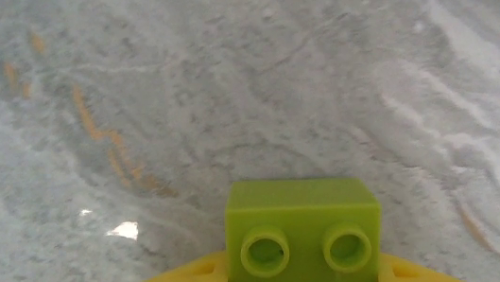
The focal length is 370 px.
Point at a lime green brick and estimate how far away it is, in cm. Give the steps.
Position in the image: (302, 237)
Opposite edges: (229, 271), (376, 271)
Size in the image = 376 - 229 = 147 px
True size ≈ 2.9 cm
Distance = focal length · true size / size in the image = 370 · 2.9 / 147 = 7.3 cm
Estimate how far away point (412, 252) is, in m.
0.10
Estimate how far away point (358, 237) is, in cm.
7.1
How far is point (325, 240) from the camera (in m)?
0.07
